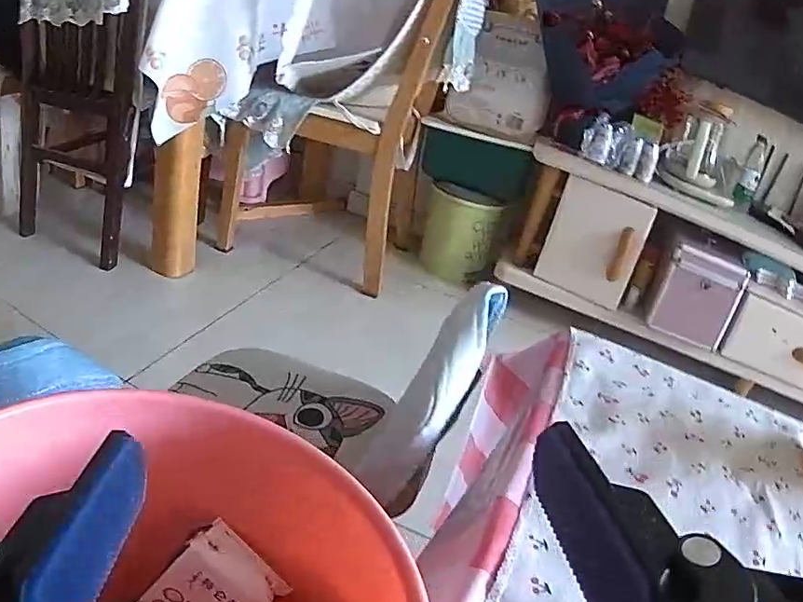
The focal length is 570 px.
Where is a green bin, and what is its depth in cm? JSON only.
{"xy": [464, 229], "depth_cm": 149.8}
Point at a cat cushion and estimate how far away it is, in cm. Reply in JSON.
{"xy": [292, 402], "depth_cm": 62.3}
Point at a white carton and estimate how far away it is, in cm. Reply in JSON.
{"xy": [208, 597], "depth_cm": 24.2}
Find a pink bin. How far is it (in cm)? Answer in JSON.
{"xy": [161, 476], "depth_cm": 25.2}
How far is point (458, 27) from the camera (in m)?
1.140
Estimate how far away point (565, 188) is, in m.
1.303
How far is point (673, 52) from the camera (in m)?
1.196
